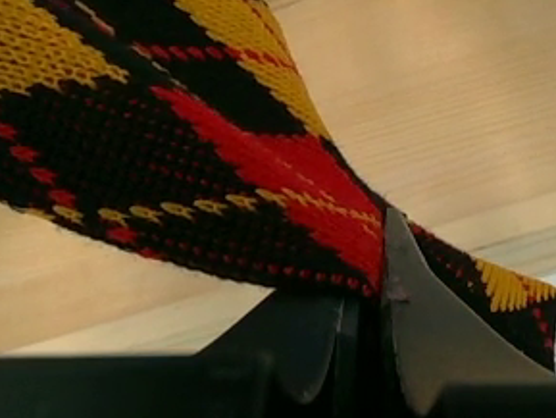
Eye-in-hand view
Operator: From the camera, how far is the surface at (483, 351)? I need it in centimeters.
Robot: 8.1 cm.
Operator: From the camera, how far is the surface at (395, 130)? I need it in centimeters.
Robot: 41.1 cm.
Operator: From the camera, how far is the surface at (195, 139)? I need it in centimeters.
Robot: 10.1 cm.
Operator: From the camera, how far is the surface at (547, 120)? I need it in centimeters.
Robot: 37.8 cm.
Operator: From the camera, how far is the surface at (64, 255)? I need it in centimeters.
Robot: 46.0 cm.
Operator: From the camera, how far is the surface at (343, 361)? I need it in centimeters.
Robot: 8.1 cm.
